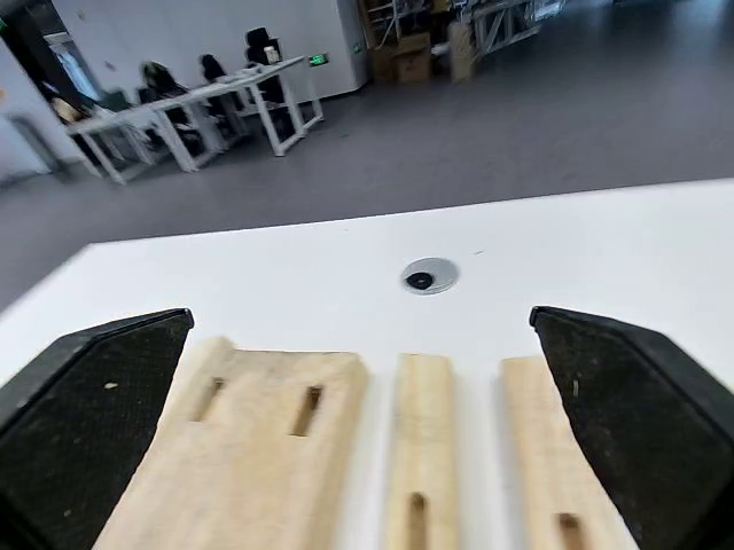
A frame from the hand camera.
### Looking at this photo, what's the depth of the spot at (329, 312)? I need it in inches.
13.8

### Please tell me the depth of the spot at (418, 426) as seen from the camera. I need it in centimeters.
21.1

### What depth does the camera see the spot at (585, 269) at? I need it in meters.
0.303

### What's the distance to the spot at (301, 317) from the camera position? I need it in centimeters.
35.5

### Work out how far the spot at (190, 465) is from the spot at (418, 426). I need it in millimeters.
148

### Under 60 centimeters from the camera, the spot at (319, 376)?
yes

